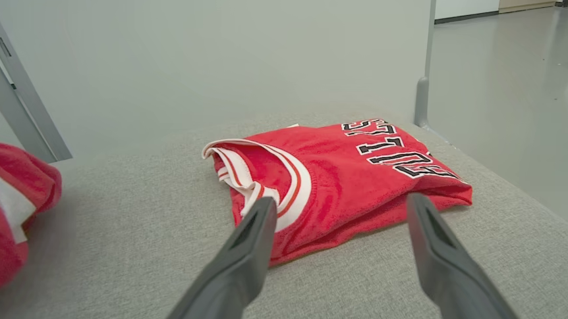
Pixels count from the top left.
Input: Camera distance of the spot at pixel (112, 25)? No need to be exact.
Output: 0.70 m
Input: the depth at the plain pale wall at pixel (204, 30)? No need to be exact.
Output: 0.75 m
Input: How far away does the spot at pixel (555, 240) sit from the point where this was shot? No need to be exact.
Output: 0.24 m
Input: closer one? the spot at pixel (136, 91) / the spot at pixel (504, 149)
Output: the spot at pixel (136, 91)
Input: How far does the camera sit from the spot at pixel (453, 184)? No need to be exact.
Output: 0.27 m
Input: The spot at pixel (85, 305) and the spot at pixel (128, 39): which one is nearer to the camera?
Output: the spot at pixel (85, 305)
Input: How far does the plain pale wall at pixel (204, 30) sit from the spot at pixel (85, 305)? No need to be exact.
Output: 0.64 m
